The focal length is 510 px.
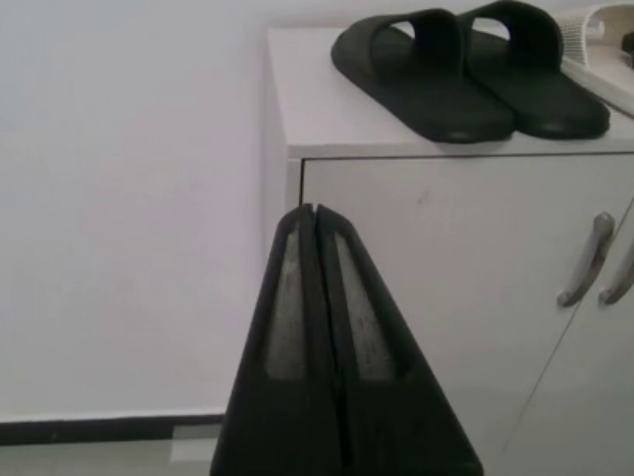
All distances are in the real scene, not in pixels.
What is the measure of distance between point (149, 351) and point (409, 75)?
0.51 m

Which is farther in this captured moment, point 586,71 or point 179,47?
point 179,47

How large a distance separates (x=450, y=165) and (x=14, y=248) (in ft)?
1.59

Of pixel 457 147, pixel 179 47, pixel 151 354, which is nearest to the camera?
pixel 457 147

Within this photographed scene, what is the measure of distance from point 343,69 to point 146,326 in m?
0.44

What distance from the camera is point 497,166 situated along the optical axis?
29.0 centimetres

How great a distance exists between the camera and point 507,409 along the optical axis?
0.45 m

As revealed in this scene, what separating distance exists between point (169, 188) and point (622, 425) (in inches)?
19.45

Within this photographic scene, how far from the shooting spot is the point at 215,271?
1.959 ft

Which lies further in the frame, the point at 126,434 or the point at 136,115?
the point at 126,434

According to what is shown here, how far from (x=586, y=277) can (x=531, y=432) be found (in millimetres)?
203

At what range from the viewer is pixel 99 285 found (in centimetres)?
58.5

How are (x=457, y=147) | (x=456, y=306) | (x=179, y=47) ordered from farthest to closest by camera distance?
(x=179, y=47)
(x=456, y=306)
(x=457, y=147)

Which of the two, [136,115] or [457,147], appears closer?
[457,147]

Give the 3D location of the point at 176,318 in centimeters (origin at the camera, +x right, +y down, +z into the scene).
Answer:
(-18.1, 10.2, 63.2)

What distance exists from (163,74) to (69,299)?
0.30 metres

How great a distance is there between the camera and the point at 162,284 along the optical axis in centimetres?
59.6

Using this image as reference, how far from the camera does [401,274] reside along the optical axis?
1.070 ft

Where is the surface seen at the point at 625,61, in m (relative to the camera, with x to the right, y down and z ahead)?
(0.205, -0.118, 0.359)

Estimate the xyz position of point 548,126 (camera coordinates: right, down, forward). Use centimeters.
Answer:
(12.3, -6.0, 28.5)

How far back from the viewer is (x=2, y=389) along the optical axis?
665 millimetres

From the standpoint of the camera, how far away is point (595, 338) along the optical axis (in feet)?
1.33

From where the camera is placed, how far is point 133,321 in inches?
24.64
